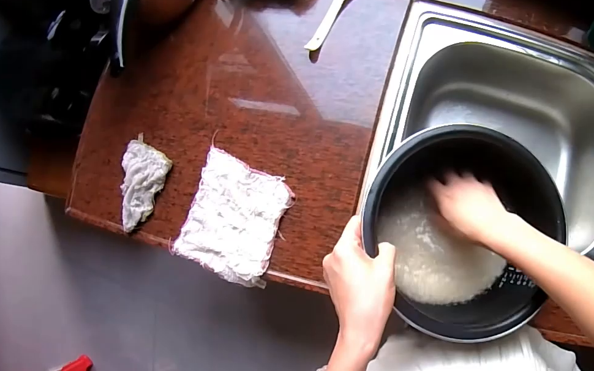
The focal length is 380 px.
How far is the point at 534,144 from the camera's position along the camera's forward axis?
68.2 cm

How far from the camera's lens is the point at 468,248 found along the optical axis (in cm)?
45.6

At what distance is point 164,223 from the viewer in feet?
2.05

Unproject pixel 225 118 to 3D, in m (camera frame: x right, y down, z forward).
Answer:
(-0.124, -0.112, 0.624)

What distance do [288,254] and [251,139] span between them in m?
0.19

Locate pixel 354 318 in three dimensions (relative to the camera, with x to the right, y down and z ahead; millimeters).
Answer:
(48, 118, 319)

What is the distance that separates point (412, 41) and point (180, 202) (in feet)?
1.51

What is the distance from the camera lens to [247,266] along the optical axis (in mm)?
563

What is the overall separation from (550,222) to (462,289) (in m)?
0.15

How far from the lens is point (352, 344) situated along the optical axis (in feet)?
1.03

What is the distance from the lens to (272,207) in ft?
1.86

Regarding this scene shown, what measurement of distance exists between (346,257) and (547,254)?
7.53 inches

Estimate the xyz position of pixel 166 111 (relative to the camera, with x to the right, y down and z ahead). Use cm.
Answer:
(-24.9, -13.9, 66.5)

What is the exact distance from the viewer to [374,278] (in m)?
0.33

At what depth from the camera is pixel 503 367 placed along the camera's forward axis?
316 mm

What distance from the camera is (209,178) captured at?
1.993 feet
